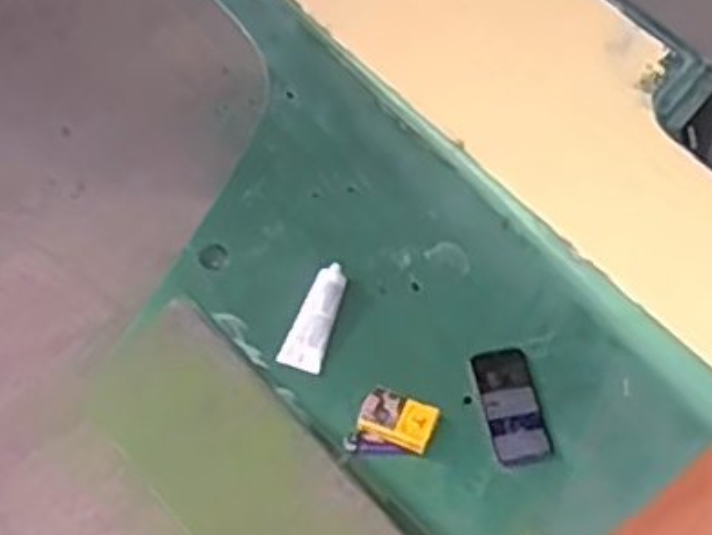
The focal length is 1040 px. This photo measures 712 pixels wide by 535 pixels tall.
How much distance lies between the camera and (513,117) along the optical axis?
1.58 meters

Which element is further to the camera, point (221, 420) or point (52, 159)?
point (52, 159)

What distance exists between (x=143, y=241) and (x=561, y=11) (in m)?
0.75

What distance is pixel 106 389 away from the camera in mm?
1273

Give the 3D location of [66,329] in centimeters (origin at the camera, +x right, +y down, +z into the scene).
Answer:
(-44.9, 9.6, 161.4)

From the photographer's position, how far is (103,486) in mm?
1475

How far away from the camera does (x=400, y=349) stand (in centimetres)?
130.3

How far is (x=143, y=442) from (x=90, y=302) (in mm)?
453

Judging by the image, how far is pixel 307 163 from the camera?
1429 mm

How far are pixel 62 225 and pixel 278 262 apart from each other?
0.51 meters

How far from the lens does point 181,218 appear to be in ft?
5.59

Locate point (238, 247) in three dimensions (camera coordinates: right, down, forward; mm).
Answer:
(-155, -26, 1368)

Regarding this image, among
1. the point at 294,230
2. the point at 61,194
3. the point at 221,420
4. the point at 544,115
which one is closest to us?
the point at 221,420

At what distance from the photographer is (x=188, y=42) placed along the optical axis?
192.8 centimetres

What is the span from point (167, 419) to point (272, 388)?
13.3cm

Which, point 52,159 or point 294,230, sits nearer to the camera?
point 294,230

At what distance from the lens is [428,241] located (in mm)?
1370

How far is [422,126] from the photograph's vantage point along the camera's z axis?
1.48 m

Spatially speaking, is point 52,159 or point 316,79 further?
point 52,159

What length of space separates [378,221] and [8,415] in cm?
63.5

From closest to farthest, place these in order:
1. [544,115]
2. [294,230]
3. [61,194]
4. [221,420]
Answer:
[221,420] → [294,230] → [544,115] → [61,194]

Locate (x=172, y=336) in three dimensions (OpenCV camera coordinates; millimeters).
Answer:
(-230, 87, 1301)

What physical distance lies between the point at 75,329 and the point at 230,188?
0.40 meters
